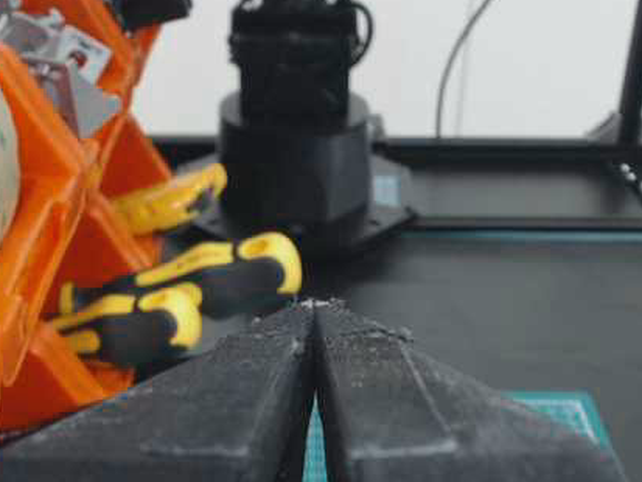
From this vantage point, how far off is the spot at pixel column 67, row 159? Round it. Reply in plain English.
In camera coordinates, the spot at pixel column 67, row 159 has a depth of 29 centimeters.
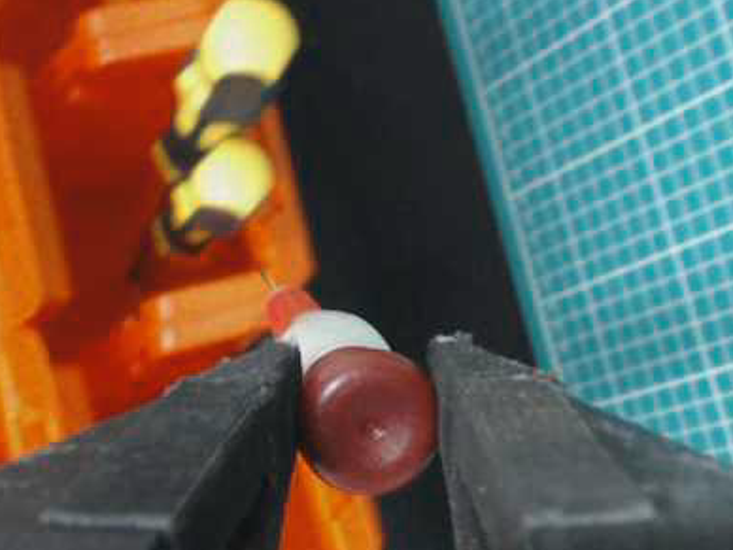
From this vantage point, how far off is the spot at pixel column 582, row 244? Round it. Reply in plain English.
In camera coordinates, the spot at pixel column 582, row 244 has a depth of 51 centimeters.
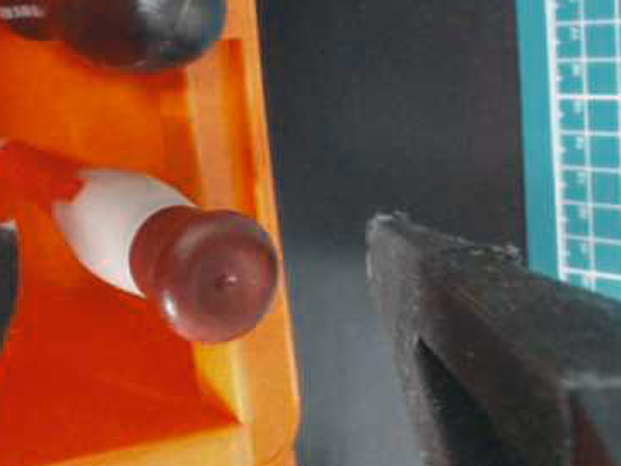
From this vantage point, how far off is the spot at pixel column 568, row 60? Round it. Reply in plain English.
In camera coordinates, the spot at pixel column 568, row 60 has a depth of 30 centimeters.
